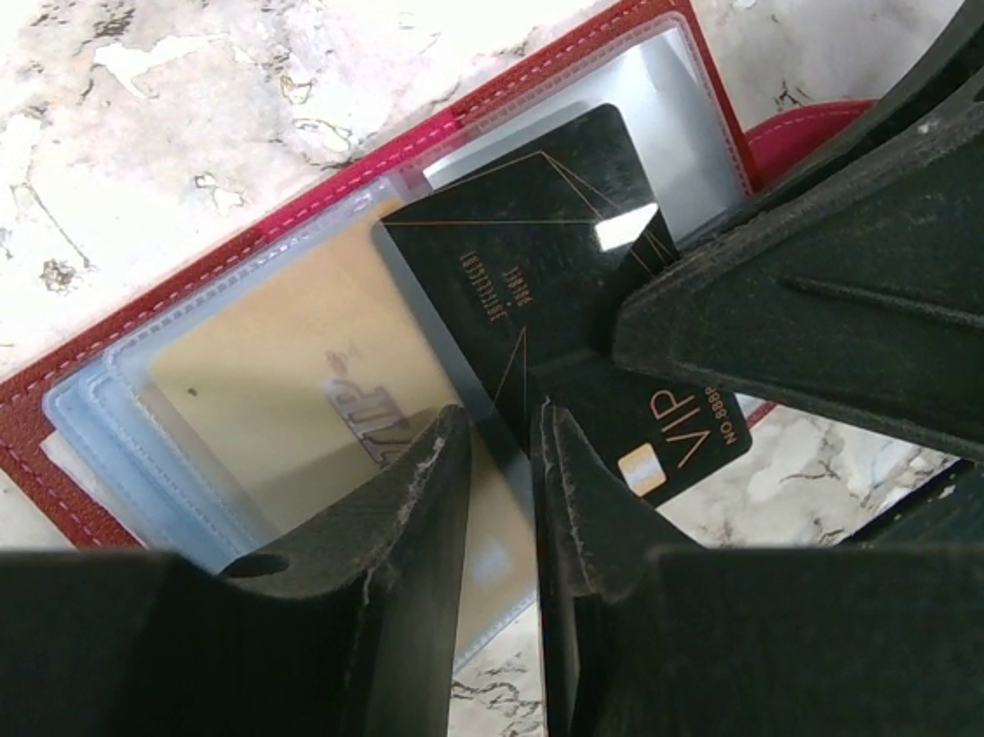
[request] Reading the photo row by row from the bottom, which of the gold card at [300, 387] or the black VIP credit card at [530, 244] would you reach first?
[reply] the gold card
[request] If the black VIP credit card at [530, 244] were moved slightly leftward in the frame, would it get farther from the gold card at [300, 387] in the image?
[reply] no
[request] If a tool must reach the black VIP credit card at [530, 244] from the side facing the gold card at [300, 387], is that left or right, from the camera's view?
[reply] left
[request] If this photo were rotated 180 degrees, which would then sit nearer the bottom edge, the black VIP credit card at [530, 244] or the gold card at [300, 387]?
[reply] the black VIP credit card
